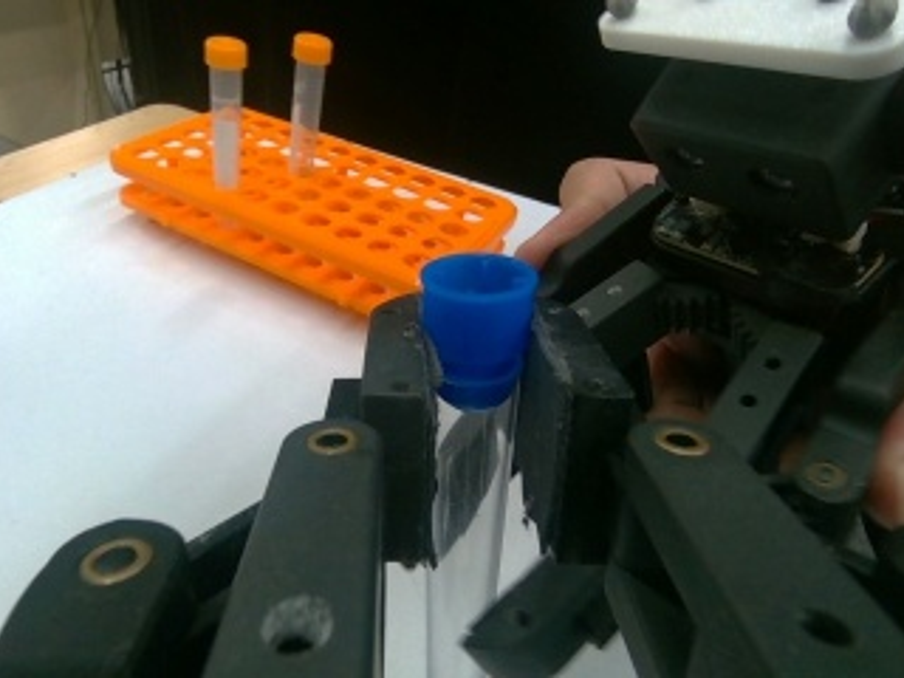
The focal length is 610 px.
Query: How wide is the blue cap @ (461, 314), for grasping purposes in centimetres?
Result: 1.6
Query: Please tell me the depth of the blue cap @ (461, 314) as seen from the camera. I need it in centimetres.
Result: 9.3
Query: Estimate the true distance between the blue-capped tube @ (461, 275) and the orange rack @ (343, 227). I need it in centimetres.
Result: 25.1
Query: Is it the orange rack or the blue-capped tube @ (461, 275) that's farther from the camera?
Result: orange rack
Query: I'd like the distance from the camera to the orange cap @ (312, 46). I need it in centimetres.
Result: 33.8
